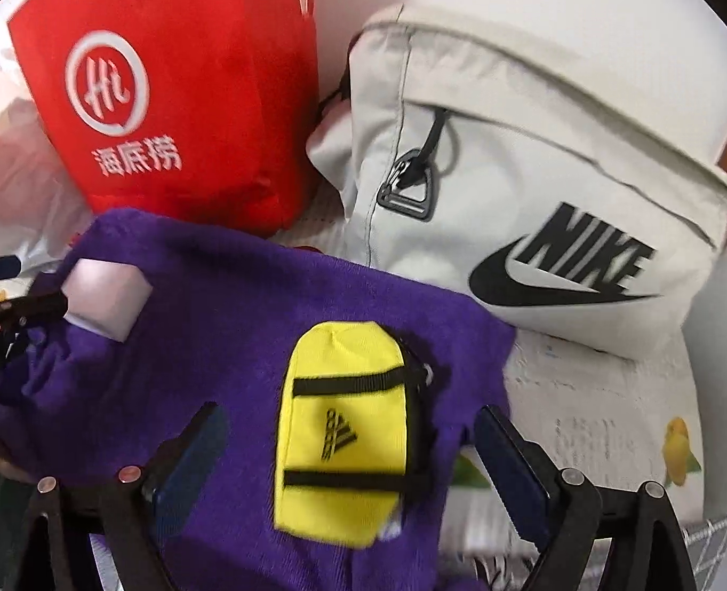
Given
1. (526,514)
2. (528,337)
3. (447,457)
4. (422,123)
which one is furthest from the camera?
(528,337)

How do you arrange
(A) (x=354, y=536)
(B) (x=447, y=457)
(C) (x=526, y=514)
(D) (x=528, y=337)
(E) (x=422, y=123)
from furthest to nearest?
1. (D) (x=528, y=337)
2. (E) (x=422, y=123)
3. (B) (x=447, y=457)
4. (A) (x=354, y=536)
5. (C) (x=526, y=514)

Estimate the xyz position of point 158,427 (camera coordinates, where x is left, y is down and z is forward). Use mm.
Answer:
(125, 79, 160)

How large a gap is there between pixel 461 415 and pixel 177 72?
0.241 meters

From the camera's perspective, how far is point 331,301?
20.4 centimetres

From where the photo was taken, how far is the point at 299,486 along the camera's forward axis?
0.429ft

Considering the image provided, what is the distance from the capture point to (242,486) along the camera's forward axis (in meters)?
0.147

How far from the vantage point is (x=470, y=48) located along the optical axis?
0.424 ft

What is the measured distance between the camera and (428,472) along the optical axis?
0.130m

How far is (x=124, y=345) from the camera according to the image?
0.618 ft

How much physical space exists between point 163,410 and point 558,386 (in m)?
0.260

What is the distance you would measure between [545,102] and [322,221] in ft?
0.642

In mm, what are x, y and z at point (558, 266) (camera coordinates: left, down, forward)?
(-110, -18, 163)

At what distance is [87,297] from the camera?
17.7cm

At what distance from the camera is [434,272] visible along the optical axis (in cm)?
19.1

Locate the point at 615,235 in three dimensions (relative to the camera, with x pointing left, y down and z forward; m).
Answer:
(-0.145, -0.037, 0.146)

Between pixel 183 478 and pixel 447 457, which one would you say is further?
pixel 447 457

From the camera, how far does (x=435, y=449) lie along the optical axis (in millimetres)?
141

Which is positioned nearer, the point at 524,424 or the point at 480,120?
the point at 480,120

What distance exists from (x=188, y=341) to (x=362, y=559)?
6.70 inches

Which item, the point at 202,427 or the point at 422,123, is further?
the point at 422,123

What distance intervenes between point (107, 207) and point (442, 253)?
29.9cm

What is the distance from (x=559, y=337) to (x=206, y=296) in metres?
0.259
